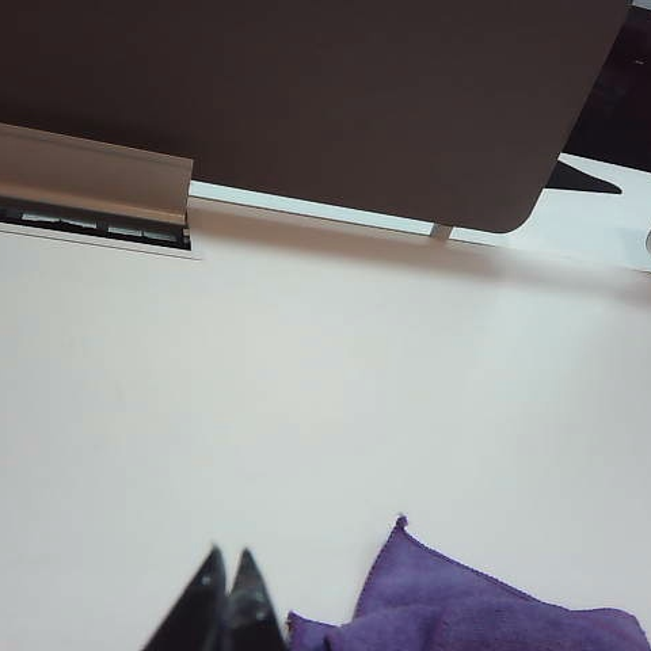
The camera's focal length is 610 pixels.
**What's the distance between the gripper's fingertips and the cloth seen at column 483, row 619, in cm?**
21.2 cm

